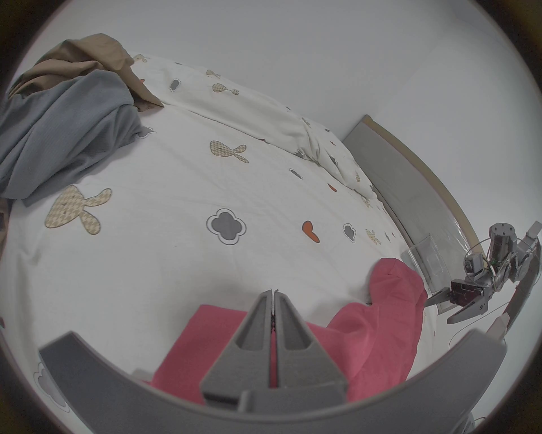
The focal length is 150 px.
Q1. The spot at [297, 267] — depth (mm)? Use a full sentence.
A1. From the lens, the spot at [297, 267] is about 185 millimeters away.

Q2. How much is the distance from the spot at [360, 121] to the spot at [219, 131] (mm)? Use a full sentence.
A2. Going straight from the spot at [360, 121] to the spot at [219, 131] covers 1282 millimeters.

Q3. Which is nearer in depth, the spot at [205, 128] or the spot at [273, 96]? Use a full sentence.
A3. Between the spot at [205, 128] and the spot at [273, 96], the one that comes first in depth is the spot at [205, 128].

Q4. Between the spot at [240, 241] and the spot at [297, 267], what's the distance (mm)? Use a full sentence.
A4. A straight line from the spot at [240, 241] to the spot at [297, 267] would be 81 millimeters long.

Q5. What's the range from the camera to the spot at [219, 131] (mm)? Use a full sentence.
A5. The camera is separated from the spot at [219, 131] by 301 millimeters.

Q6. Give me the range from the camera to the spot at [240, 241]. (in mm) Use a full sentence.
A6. Seen from the camera, the spot at [240, 241] lies at a depth of 167 millimeters.

